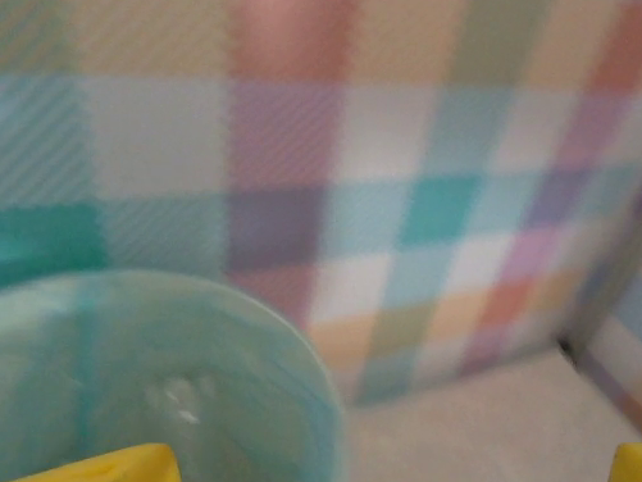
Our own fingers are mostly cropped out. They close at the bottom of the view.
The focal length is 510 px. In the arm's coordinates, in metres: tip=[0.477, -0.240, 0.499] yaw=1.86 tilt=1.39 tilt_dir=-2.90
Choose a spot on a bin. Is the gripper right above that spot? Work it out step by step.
Bin: pixel (315, 414)
Spot straight below the gripper: below the image
Offset right in the image ≈ -0.005 m
Offset up in the image ≈ 0.154 m
Image right, in the arm's axes = (cos(yaw), sin(yaw)) = (cos(1.86), sin(1.86)) = (-0.285, 0.958)
Image up, in the arm's axes = (-sin(yaw), cos(yaw)) = (-0.958, -0.285)
Move = offset right × image right + offset up × image up = -0.005 × (-0.285, 0.958) + 0.154 × (-0.958, -0.285) = (-0.146, -0.049) m
Target = tip + move = (0.477, -0.240) + (-0.146, -0.049) = (0.331, -0.289) m
Distance to move = √((-0.146)² + (-0.049)²) = 0.154 m
Lined up (within 0.02 m)? 0.154 ≥ 0.02, so no
